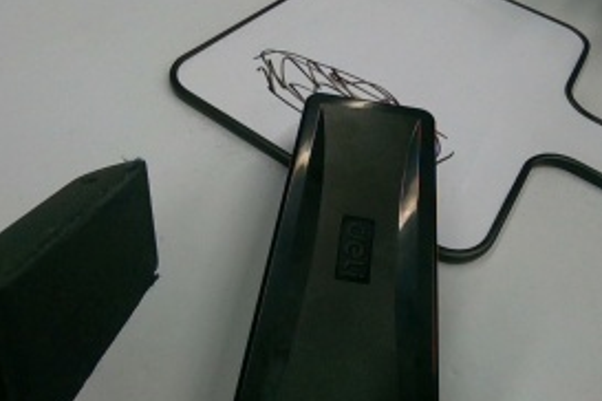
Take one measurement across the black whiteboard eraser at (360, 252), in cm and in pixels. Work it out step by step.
True span ≈ 5.0 cm
Endpoints: (270, 252), (435, 252)
Apparent span = 435 − 270 = 165 px
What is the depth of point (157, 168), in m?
0.188
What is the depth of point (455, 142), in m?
0.219
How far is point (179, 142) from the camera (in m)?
0.199
